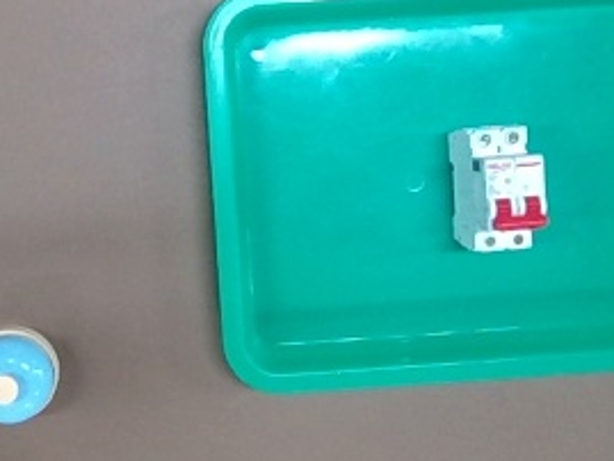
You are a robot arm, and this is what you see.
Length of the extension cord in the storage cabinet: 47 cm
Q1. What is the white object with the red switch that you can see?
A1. It is a circuit breaker.

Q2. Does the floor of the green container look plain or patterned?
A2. It looks plain, with just some shiny reflections and a small pale curved mark.

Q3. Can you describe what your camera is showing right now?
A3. A white circuit breaker with a red switch lies in a green tray on a brownish-grey surface, with a round blue object with a pale center partly in view at the left edge.

Q4. What depth would a depth sensor at the camera report for the spot at (364,222)?
A4. ~61.5 cm

Q5. What's the as-the-crow-flies distance from the spot at (103,124) to the tray @ (327,320)?
A5. ~20.3 cm

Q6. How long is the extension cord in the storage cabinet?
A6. The extension cord in the storage cabinet is 47 cm long.

